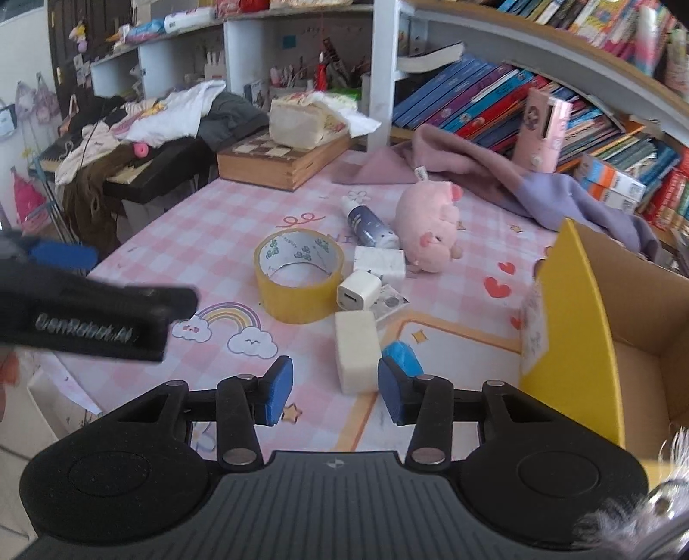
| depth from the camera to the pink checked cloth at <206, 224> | 40 cm. |
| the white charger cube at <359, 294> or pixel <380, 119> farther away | Pixel <380, 119>. |
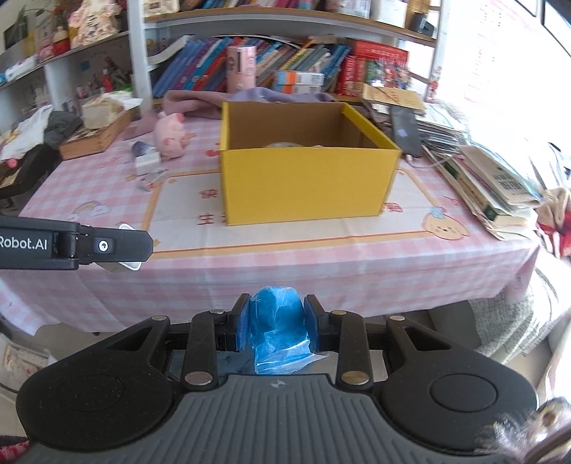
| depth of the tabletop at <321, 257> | 34 cm. |
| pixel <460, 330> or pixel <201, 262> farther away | Pixel <460, 330>. |
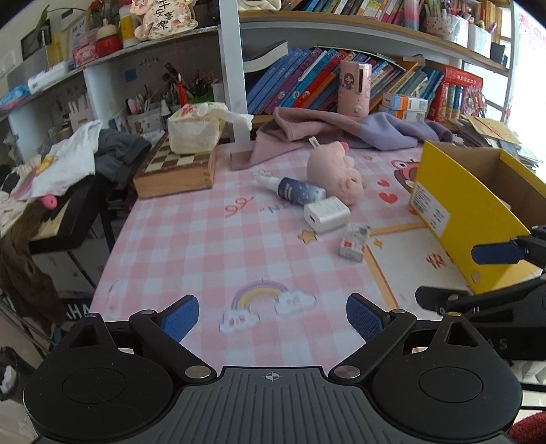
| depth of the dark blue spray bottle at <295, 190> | 37 cm. |
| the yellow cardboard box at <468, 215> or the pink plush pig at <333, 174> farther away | The pink plush pig. |
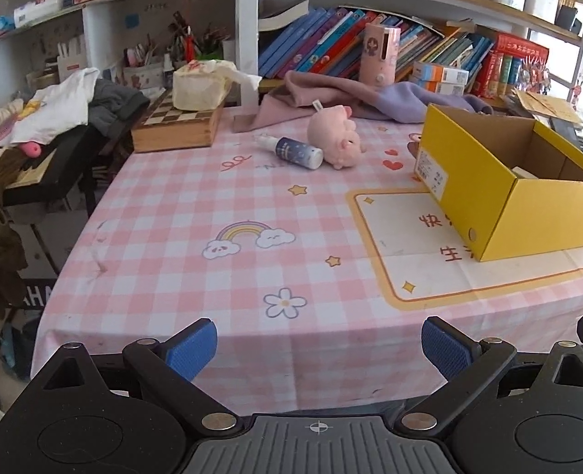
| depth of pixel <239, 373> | 33 cm. |
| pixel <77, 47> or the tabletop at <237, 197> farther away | Pixel <77, 47>. |
